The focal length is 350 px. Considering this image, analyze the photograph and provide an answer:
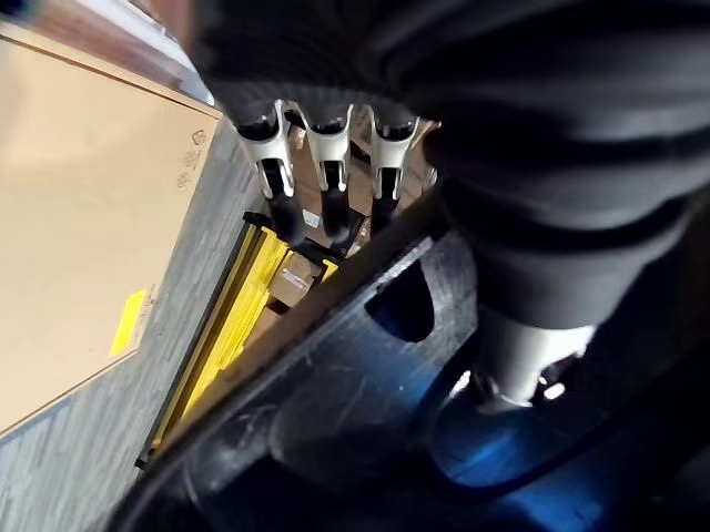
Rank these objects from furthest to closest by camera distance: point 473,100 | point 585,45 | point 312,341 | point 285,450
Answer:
1. point 285,450
2. point 312,341
3. point 473,100
4. point 585,45

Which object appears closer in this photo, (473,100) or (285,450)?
(473,100)

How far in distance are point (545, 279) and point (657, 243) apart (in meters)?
0.03

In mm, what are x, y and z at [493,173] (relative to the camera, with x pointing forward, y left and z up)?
(78, -29, 25)

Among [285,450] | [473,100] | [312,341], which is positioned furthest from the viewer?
[285,450]

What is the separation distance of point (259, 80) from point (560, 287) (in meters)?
0.09

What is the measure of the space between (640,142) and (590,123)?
12 mm

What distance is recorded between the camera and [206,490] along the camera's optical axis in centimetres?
12.4

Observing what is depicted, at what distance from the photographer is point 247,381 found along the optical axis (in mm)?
108

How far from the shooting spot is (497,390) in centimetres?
15.0

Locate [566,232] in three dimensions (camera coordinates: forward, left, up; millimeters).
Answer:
(80, -47, 12)

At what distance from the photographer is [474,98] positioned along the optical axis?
71 millimetres

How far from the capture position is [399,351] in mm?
163

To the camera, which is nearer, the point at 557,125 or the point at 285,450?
the point at 557,125

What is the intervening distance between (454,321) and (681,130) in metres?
0.10

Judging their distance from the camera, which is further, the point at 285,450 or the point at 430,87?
the point at 285,450

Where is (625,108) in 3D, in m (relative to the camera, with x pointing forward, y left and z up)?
(0.062, -0.047, 0.032)

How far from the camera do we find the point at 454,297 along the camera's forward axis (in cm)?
14.7

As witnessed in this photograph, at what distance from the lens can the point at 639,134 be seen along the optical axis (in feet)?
0.21

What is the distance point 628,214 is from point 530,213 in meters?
0.02

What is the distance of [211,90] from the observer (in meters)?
0.10

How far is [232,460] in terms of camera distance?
0.13 metres

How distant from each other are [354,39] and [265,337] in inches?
3.64
